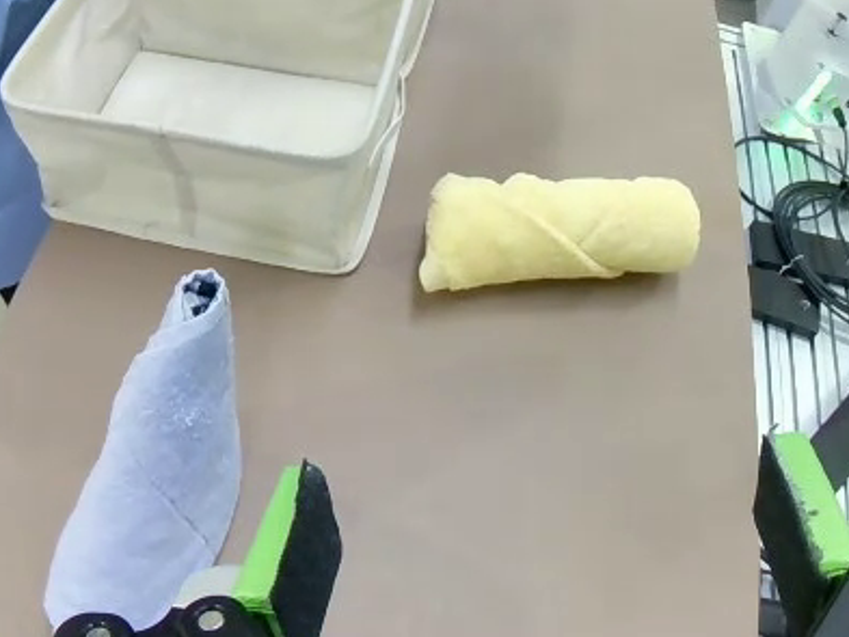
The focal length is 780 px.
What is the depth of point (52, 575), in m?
0.406
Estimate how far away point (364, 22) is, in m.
0.663
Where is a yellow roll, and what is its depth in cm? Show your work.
Pixel: (523, 229)
Endpoints: (428, 233), (698, 233)
Size in the image = 698 − 428 = 270 px
Actual size ≈ 21.4 cm
Distance = focal length × actual size ÷ size in the image = 780 × 21.4 ÷ 270 = 61.8 cm
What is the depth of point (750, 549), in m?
0.522
